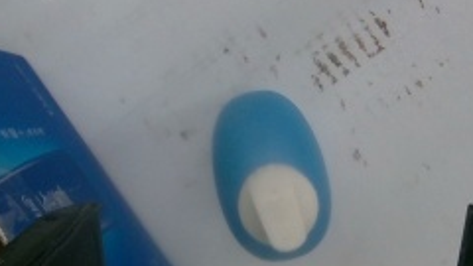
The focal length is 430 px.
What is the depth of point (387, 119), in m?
0.352
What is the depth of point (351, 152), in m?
0.358
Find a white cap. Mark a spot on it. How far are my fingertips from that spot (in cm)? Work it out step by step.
Where the fingertips would meet: pixel (273, 221), depth ≈ 11.4 cm
White cap: pixel (276, 203), depth ≈ 16.8 cm
Forward = object depth - fingertip depth = 16.8 - 11.4 = 5.4 cm
Right of the fingertips ≈ 0.6 cm
Down from the fingertips ≈ -0.3 cm
Distance = sqrt(forward^2 + right^2 + down^2) = sqrt(5.4^2 + 0.6^2 + (-0.3)^2) = 5.4 cm
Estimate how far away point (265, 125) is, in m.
0.201
